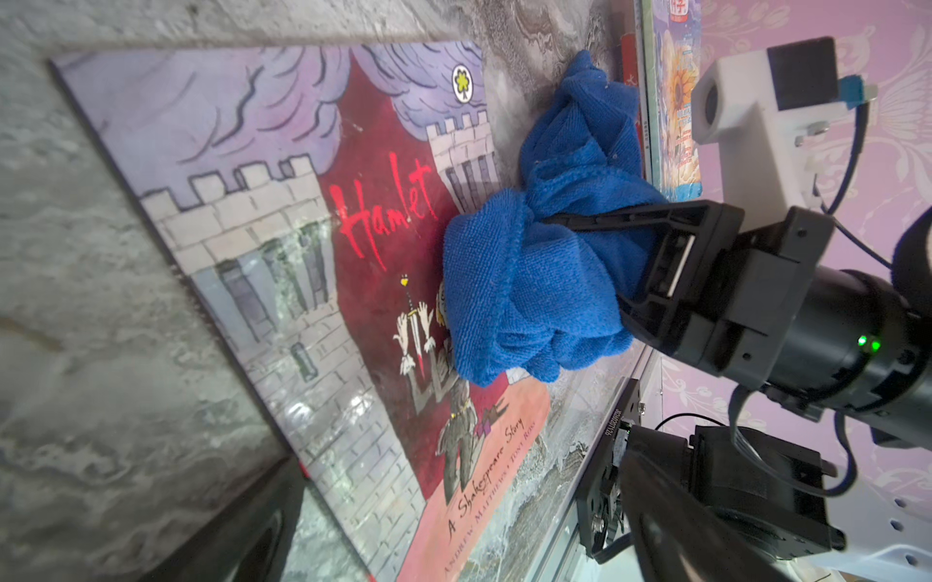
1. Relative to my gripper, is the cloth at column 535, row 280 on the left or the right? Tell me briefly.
Looks like right.
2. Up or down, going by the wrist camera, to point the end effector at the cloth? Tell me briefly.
Looks like up.
